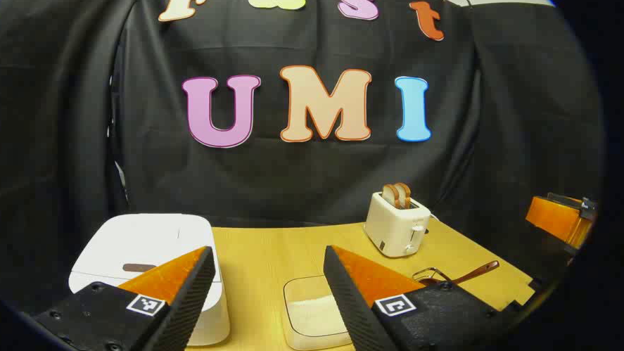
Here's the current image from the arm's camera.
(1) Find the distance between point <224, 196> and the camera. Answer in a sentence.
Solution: The distance between the camera and point <224, 196> comes out to 782 millimeters.
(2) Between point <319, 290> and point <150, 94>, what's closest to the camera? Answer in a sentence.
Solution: For point <319, 290> versus point <150, 94>, closer to the camera is point <319, 290>.
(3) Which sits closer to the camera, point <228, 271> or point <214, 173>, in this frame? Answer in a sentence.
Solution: Comparing point <228, 271> and point <214, 173>, the smaller distance from the camera belongs to point <228, 271>.
